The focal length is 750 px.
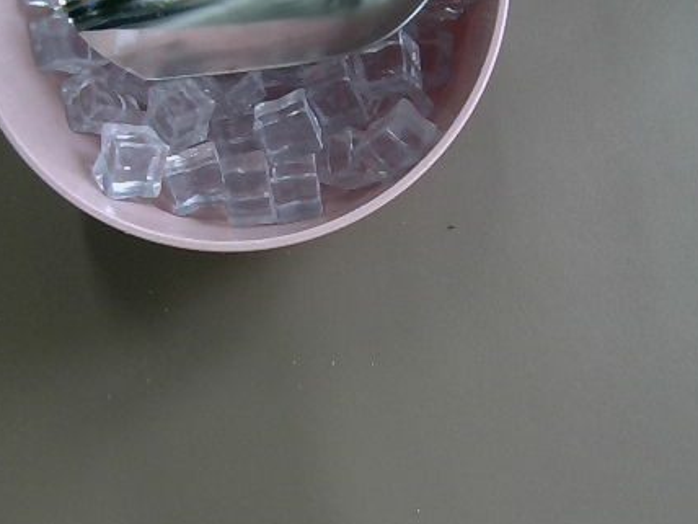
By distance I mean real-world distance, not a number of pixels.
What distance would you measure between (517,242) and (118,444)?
0.690 feet

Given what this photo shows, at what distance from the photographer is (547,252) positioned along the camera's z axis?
0.35 metres

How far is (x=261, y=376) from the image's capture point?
0.35 metres

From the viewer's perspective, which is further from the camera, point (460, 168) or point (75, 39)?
point (460, 168)

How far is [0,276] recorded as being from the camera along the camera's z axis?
1.199 ft

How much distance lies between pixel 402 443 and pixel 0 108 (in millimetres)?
217

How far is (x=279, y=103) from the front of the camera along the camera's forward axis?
30.3 centimetres

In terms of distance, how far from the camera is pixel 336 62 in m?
0.30

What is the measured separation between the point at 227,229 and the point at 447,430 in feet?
0.45

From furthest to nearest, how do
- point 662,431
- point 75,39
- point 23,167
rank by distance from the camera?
point 23,167
point 662,431
point 75,39

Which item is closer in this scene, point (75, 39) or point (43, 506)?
point (75, 39)

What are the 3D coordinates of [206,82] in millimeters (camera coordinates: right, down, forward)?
(-57, -71, 301)

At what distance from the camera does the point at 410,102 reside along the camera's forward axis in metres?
0.29

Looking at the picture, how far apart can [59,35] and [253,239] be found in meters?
0.12

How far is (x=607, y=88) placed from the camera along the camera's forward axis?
353 mm

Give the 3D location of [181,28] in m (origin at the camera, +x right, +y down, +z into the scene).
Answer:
(-0.061, -0.085, 0.277)

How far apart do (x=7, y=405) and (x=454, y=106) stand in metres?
0.25

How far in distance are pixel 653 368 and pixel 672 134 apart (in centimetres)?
10.8

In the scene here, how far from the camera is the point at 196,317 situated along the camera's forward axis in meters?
0.36

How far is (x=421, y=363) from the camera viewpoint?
0.35m

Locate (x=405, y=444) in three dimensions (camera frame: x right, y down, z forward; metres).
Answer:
(0.026, 0.084, 0.347)

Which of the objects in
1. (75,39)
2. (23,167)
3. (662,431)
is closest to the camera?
(75,39)
